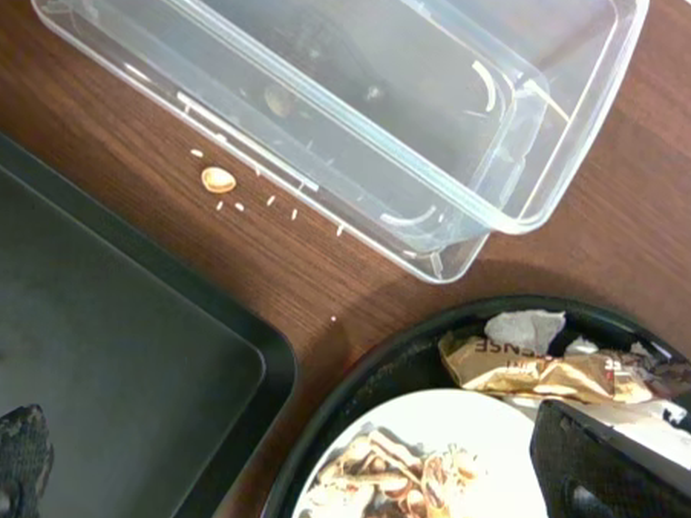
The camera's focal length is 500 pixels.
Seen from the camera, pixel <498, 324> lies further off than pixel <153, 23> by about 63 mm.
Measured from the camera, the shallow black tray at pixel <34, 284> is 257 mm away.
Looking through the camera, pixel <422, 345> is about 319 mm away.
The actual distance between pixel <422, 345> and the shallow black tray at pixel <34, 284> is close to 230 mm.
distance from pixel <552, 193> to pixel <46, 328> is roughly 268 mm
Between pixel <55, 397> and pixel <687, 360>, the one that lies farther from the camera is pixel <687, 360>.
